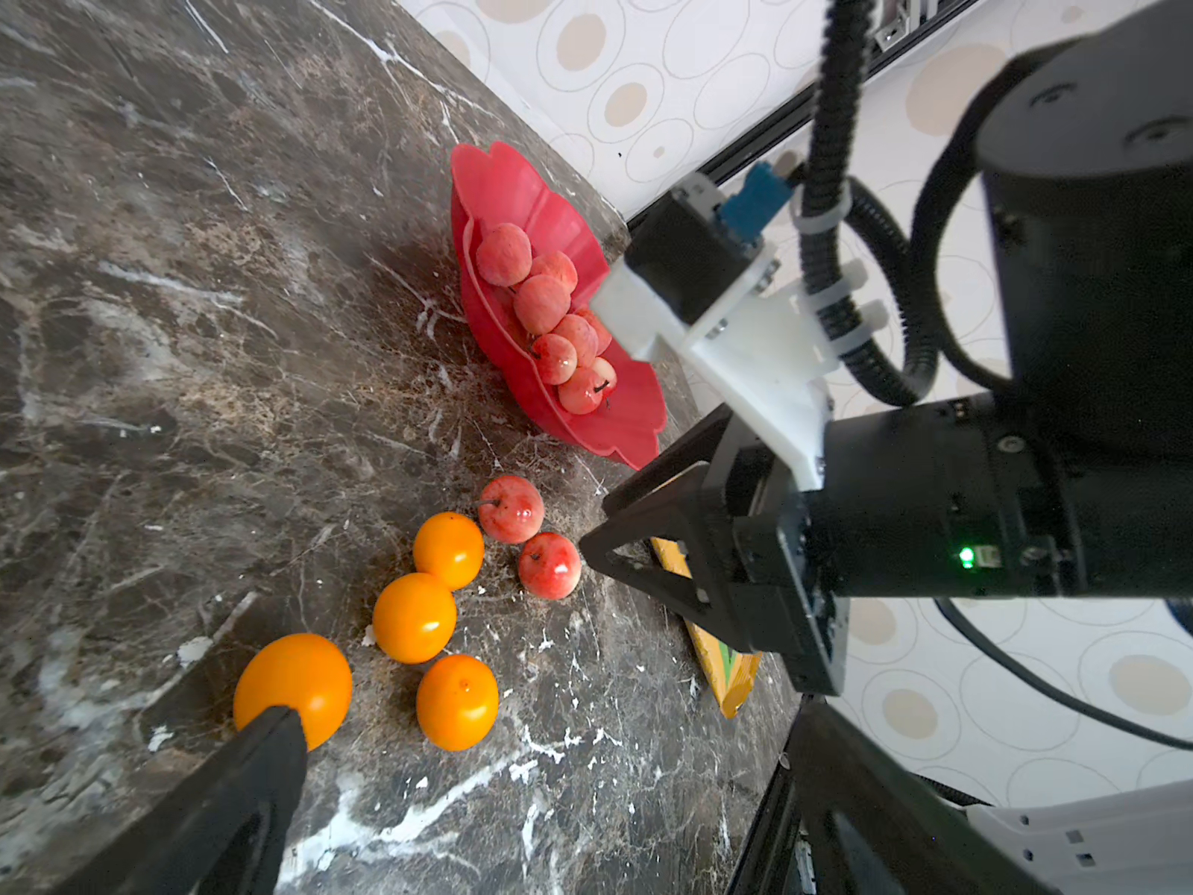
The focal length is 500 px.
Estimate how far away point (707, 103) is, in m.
0.70
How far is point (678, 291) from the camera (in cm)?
15.1
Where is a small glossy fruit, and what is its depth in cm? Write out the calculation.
Pixel: (414, 610)
Endpoints: (387, 587), (442, 648)
Span in the image = sqrt((442 - 387)**2 + (648 - 587)**2) = 82 px
True span ~ 3.1 cm
Distance = focal length * true span / span in the image = 500 * 3.1 / 82 = 18.9 cm
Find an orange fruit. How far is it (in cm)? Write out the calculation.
Pixel: (295, 676)
Endpoints: (243, 671), (349, 703)
Span in the image = sqrt((349 - 243)**2 + (703 - 671)**2) = 111 px
True span ~ 3.2 cm
Distance = focal length * true span / span in the image = 500 * 3.2 / 111 = 14.4 cm
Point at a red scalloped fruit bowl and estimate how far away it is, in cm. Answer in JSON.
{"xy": [499, 191], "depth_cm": 38.1}
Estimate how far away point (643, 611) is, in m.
0.39
